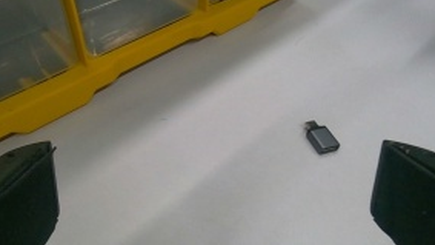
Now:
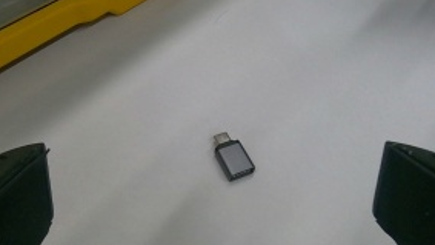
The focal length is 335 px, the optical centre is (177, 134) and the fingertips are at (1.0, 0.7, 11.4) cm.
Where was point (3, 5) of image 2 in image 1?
[136, 22]
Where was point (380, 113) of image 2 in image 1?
out of view
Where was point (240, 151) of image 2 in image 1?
[327, 133]
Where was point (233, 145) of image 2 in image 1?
[321, 129]
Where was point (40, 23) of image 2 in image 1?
[168, 35]
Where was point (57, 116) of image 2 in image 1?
[179, 103]
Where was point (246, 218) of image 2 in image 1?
[335, 179]
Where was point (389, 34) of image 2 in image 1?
out of view
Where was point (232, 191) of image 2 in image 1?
[322, 161]
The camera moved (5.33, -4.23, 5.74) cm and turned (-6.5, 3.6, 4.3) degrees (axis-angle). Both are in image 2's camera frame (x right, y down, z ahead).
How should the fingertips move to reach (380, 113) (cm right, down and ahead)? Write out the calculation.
Same point in image 1: out of view, so can't triangulate
Depth ≈ 19.4 cm
Right of the camera = (x - centre x) × depth / focal length = (380 - 177) × 19.4 / 335 = 11.8 cm
Down from the camera = (y - centre y) × depth / focal length = (113 - 134) × 19.4 / 335 = -1.2 cm
Offset = (right, down, depth) - fingertips = (11.8, -1.2, 19.4) - (1.0, 0.7, 11.4) = (10.8, -1.9, 8.0) cm
Would closing now pinch that exact spot? no
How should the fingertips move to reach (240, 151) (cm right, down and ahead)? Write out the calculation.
Same point in image 1: (327, 133)
Lens distortion: small
With the camera's turn undone = (327, 133) rotated by (6.5, -3.6, -4.3) degrees = (302, 85)
Parallax in y = 85 - 151 = -66 px
Pixels from centre = 85 - 134 = -49 px
Depth = (focal length × move down - pixels from centre × move ahead) / parallax = (335 × (-4.23) - (-49) × 5.74) / (-66) = (-1417.05 - (-281.26)) / (-66) = -1135.79 / (-66) = 17.2 cm
Right of the camera = (x - centre x) × depth / focal length = (240 - 177) × 17.2 / 335 = 3.2 cm
Down from the camera = (y - centre y) × depth / focal length = (151 - 134) × 17.2 / 335 = 0.9 cm
Offset = (right, down, depth) - fingertips = (3.2, 0.9, 17.2) - (1.0, 0.7, 11.4) = (2.2, 0.2, 5.8) cm
Would closing now pinch that exact spot? no
